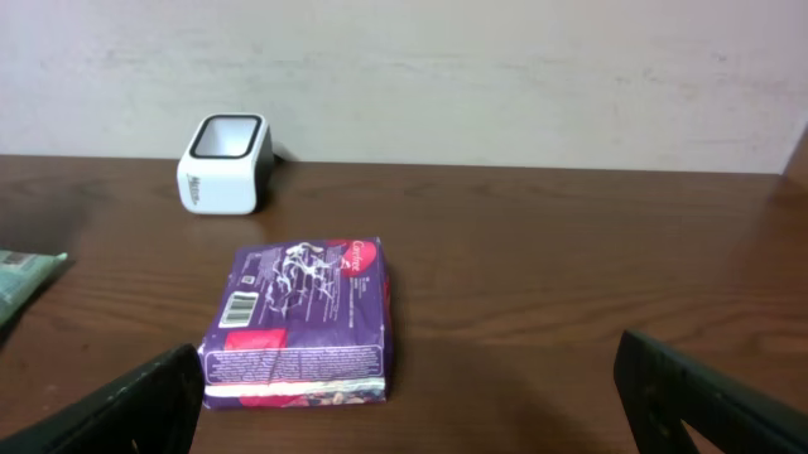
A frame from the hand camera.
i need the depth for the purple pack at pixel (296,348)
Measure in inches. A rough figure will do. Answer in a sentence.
Measured from the camera, the purple pack at pixel (296,348) is 10 inches away.
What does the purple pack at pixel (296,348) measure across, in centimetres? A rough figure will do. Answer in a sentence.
A gripper closing on the purple pack at pixel (296,348) needs an opening of about 11 centimetres.
